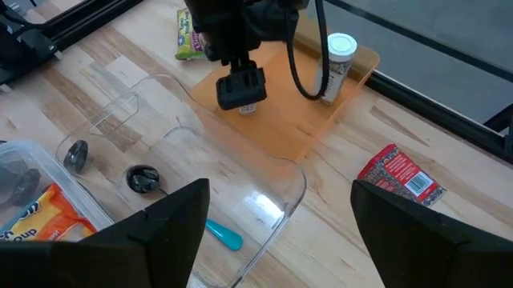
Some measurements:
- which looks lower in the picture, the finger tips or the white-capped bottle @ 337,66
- The finger tips.
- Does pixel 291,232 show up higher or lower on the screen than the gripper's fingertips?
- Lower.
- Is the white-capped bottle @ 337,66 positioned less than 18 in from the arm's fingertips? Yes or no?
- Yes.
